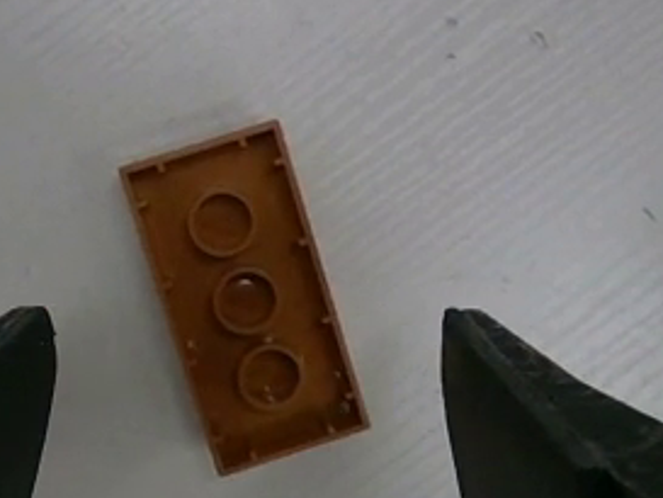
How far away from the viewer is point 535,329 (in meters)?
0.206

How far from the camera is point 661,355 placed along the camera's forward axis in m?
0.211

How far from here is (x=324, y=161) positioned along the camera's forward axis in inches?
7.59

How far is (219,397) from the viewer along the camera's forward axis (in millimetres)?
189

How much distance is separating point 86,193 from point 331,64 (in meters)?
0.055

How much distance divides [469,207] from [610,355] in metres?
0.046

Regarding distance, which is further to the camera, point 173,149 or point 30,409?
point 173,149

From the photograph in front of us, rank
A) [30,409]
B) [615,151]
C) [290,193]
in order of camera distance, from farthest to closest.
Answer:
1. [615,151]
2. [290,193]
3. [30,409]

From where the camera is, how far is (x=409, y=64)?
19.3cm

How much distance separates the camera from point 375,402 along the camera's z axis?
20.2cm

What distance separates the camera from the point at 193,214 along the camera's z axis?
17.9 cm

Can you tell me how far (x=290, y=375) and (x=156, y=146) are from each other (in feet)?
0.172

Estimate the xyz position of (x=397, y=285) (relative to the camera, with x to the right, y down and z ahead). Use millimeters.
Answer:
(13, 8, 199)

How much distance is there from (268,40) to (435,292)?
2.46 inches

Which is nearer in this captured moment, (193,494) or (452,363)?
(452,363)

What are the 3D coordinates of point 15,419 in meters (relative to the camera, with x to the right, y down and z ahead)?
(-0.043, 0.023, 0.128)

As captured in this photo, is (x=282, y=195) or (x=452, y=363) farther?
(x=282, y=195)

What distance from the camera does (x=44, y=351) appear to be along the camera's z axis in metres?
0.146

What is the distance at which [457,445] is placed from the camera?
0.450 ft

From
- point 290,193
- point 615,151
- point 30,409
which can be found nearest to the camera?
point 30,409

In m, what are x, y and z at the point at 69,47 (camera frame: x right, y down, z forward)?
(-0.051, -0.039, 0.182)

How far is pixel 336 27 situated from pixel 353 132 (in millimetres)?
21

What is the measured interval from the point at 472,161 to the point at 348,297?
0.125 feet
